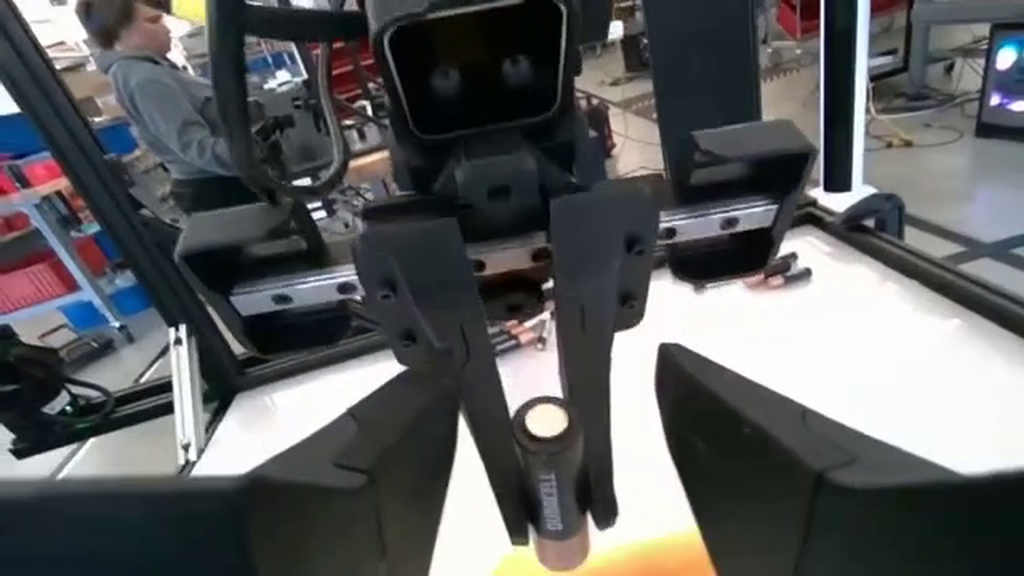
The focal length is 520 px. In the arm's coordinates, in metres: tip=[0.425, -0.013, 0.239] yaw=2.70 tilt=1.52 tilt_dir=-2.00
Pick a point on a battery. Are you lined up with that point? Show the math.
Battery: at (546, 426)
Where the gripper would land if it went straight down: (581, 443)
Offset right in the image ≈ -0.005 m
Offset up in the image ≈ -0.010 m, ignoring height (the point only appears above the landing spot because of the viewpoint)
Image right, in the arm's axes = (cos(yaw), sin(yaw)) = (cos(2.70), sin(2.70)) = (-0.904, 0.427)
Image up, in the arm's axes = (-sin(yaw), cos(yaw)) = (-0.427, -0.904)
Move = offset right × image right + offset up × image up = -0.005 × (-0.904, 0.427) + (-0.010) × (-0.427, -0.904) = (0.009, 0.007) m
Target = tip + move = (0.425, -0.013) + (0.009, 0.007) = (0.434, -0.006) m
Distance to move = √(0.009² + 0.007²) = 0.011 m
Lined up (within 0.02 m)? 0.011 < 0.02, so yes
